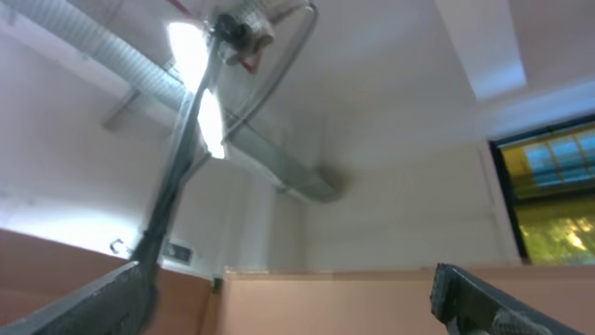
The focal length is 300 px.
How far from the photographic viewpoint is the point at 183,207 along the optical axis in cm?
283.9

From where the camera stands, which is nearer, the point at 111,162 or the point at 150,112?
the point at 111,162

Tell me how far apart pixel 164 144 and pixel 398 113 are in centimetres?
213.9

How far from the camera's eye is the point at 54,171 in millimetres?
2103

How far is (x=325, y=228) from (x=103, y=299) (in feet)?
9.905

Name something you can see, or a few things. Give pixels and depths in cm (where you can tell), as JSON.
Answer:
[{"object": "lamp", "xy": [190, 52]}, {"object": "duct", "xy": [280, 158], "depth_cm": 268.1}]

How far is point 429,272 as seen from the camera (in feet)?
2.773

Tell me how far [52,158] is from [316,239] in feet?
7.488

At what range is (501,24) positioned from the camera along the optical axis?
1600 millimetres

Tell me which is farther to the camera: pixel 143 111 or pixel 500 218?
pixel 143 111

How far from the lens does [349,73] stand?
2463mm

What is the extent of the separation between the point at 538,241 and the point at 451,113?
3.653 ft

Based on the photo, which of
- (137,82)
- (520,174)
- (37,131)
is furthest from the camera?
(520,174)

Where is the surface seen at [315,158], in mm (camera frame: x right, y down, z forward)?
(218, -84, 3113)

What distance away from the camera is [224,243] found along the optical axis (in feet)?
9.947

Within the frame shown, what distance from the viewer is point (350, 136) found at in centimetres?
293.3

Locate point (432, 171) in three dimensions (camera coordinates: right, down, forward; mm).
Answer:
(1175, 41, 2554)

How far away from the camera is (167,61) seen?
6.468 ft
